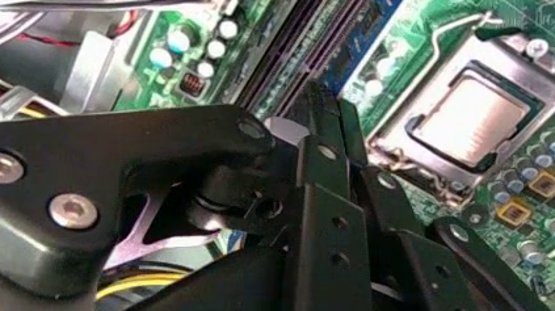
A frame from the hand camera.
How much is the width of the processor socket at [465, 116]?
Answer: A gripper closing on the processor socket at [465, 116] needs an opening of about 6.3 cm.
